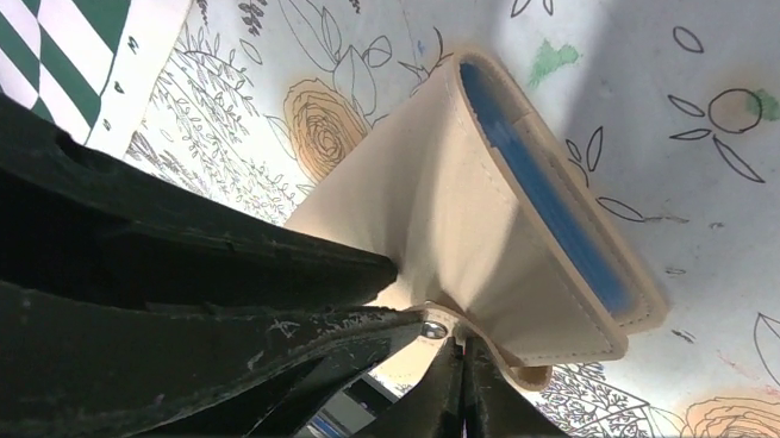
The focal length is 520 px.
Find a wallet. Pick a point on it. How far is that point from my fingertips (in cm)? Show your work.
Where the fingertips would meet: at (465, 348), depth ≈ 14.9 cm
Wallet: at (454, 195), depth ≈ 11.8 cm
Forward = object depth − fingertip depth = 11.8 − 14.9 = -3.1 cm
Right of the fingertips ≈ -0.2 cm
Down from the fingertips ≈ -3.9 cm
Straight-line distance = √(forward² + right² + down²) = √((-3.1)² + (-0.2)² + (-3.9)²) = 5.0 cm
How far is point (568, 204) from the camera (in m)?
0.116
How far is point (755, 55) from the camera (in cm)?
8.2
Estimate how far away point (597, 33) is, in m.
0.094
